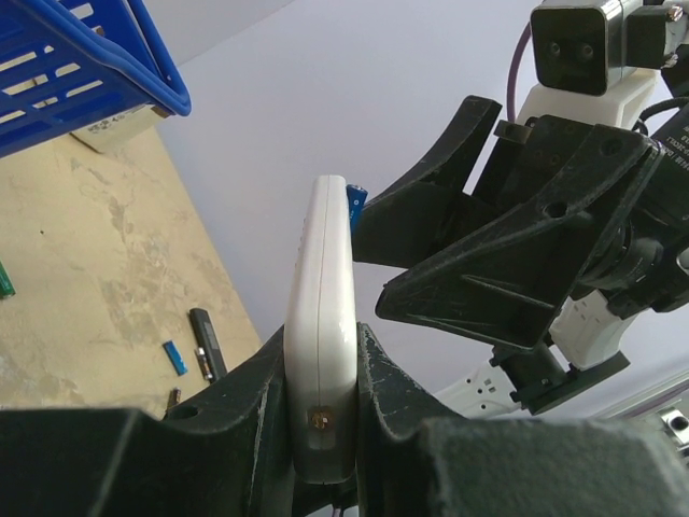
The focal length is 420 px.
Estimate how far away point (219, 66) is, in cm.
87.0
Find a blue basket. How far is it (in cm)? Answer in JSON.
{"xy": [92, 53], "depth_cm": 16.4}
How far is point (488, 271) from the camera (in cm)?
17.5
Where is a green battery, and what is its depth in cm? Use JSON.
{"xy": [8, 291], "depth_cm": 31.4}
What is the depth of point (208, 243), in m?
0.803
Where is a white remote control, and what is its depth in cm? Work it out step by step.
Location: (321, 315)
Endpoints: (284, 329), (356, 329)
Size in the image = 356 − 284 = 72 px
Physical size ≈ 1.7 cm
Depth = focal length × physical size / size in the image = 420 × 1.7 / 72 = 9.9 cm
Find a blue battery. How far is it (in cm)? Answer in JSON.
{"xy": [176, 358], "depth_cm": 49.2}
